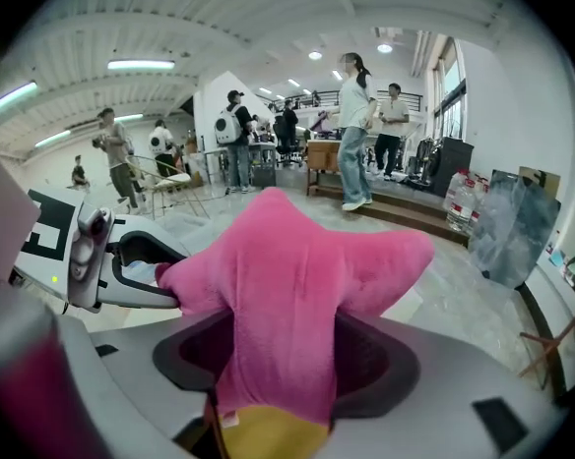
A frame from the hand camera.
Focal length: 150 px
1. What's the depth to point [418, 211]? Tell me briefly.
4.7 ft from the camera.
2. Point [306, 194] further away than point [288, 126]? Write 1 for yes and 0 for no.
0
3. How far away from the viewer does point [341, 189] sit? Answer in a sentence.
It's about 6.8 ft away.
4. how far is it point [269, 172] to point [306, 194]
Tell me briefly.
Estimated: 3.3 ft.
